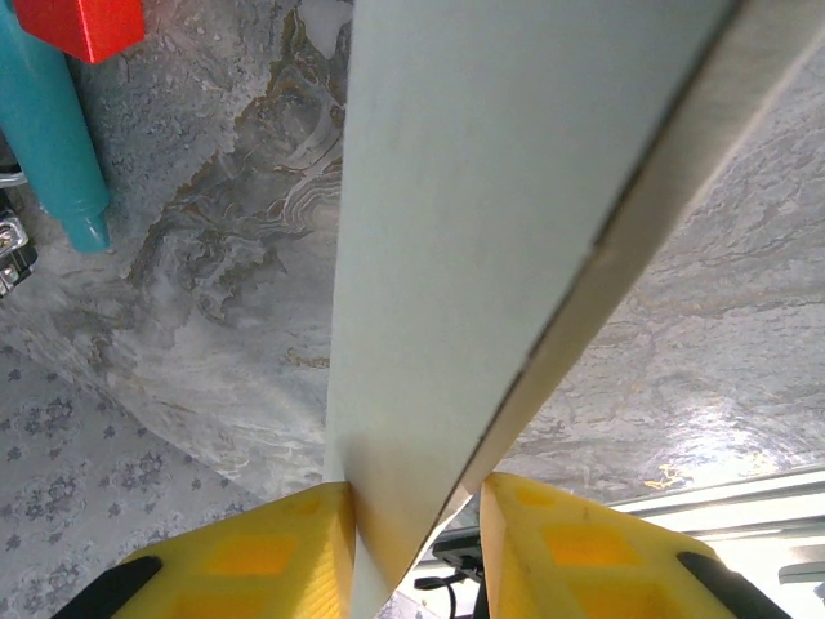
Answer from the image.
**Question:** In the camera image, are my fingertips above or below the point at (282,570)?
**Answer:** above

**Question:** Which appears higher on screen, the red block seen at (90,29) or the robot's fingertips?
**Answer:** the red block seen at (90,29)

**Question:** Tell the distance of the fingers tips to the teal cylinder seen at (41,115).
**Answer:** 23.5 cm

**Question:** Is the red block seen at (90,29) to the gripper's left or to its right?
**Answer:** left

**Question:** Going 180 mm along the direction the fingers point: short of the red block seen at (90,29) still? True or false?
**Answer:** false

